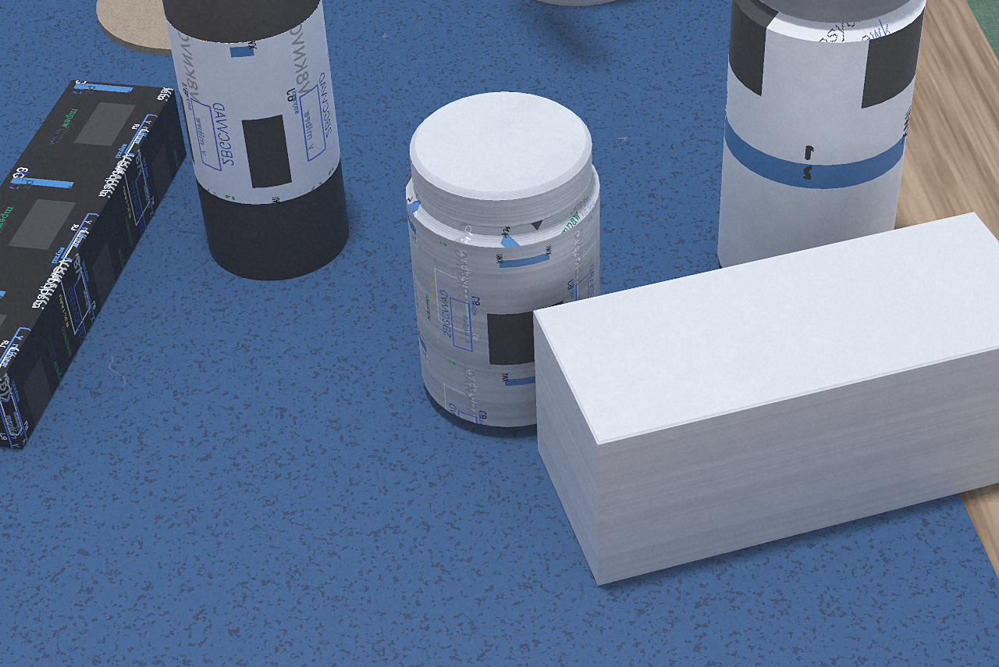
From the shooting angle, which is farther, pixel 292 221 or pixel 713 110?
pixel 713 110

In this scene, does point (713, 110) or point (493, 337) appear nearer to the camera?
point (493, 337)

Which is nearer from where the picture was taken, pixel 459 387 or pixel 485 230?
pixel 485 230

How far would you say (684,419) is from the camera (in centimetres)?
56.1

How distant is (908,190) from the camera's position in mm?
761

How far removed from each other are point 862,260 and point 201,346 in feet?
0.86

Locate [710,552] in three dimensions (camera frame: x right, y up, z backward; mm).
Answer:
(73, -75, -607)

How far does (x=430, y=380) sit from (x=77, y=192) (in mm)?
174

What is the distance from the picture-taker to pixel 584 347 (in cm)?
58.8

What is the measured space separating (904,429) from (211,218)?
0.30m

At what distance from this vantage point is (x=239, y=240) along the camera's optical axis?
2.357ft

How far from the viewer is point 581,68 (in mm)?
840

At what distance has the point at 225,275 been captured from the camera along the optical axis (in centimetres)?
73.4

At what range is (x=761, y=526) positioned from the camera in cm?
60.5

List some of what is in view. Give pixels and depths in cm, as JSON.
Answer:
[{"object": "jar", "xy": [497, 244], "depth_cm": 59.5}]

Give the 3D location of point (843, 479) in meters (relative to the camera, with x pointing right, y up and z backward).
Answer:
(0.117, -0.050, -0.602)

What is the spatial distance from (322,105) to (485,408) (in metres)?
0.14

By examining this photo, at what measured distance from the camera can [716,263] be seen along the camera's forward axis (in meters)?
0.73
